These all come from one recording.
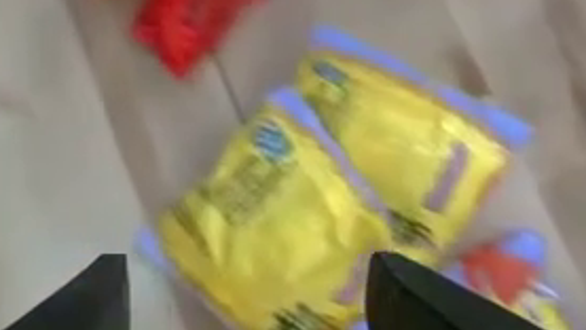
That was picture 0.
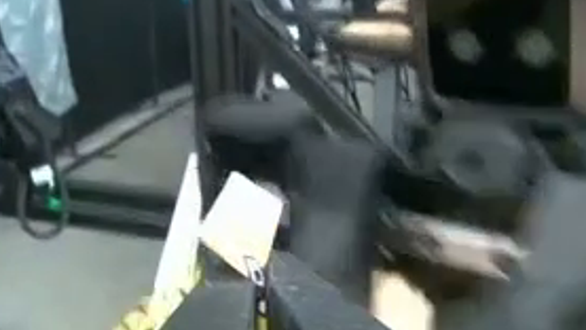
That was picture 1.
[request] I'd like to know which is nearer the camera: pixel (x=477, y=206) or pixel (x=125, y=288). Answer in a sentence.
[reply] Looking at pixel (x=477, y=206) and pixel (x=125, y=288), what sits nearer the lens is pixel (x=477, y=206).
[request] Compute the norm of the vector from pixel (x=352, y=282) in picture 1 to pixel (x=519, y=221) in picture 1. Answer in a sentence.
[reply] The distance of pixel (x=352, y=282) in picture 1 from pixel (x=519, y=221) in picture 1 is about 4.8 centimeters.
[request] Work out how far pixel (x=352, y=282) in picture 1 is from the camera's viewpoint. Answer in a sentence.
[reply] Along the camera's viewing axis, pixel (x=352, y=282) in picture 1 is 18.0 centimeters out.
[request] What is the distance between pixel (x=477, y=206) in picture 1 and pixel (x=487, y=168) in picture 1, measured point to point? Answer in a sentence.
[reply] Pixel (x=487, y=168) in picture 1 lies at a distance from pixel (x=477, y=206) in picture 1 of about 1.1 centimeters.
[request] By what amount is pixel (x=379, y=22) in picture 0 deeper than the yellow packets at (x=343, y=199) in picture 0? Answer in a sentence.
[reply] The depth offset of pixel (x=379, y=22) in picture 0 relative to the yellow packets at (x=343, y=199) in picture 0 is 3.6 centimeters.
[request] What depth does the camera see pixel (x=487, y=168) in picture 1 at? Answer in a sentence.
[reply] The camera's distance to pixel (x=487, y=168) in picture 1 comes out to 19.9 centimeters.
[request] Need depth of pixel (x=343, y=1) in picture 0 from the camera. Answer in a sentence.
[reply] The camera is separated from pixel (x=343, y=1) in picture 0 by 25.9 centimeters.
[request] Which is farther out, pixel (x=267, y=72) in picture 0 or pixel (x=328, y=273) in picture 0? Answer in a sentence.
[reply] Of pixel (x=267, y=72) in picture 0 and pixel (x=328, y=273) in picture 0, the more remote from the camera is pixel (x=267, y=72) in picture 0.
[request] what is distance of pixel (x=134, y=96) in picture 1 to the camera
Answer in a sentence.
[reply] Measured from the camera, pixel (x=134, y=96) in picture 1 is 378.5 centimeters away.
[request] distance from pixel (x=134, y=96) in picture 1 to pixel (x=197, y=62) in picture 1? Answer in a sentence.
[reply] In the real scene, pixel (x=134, y=96) in picture 1 and pixel (x=197, y=62) in picture 1 are separated by 331.7 centimeters, point to point.
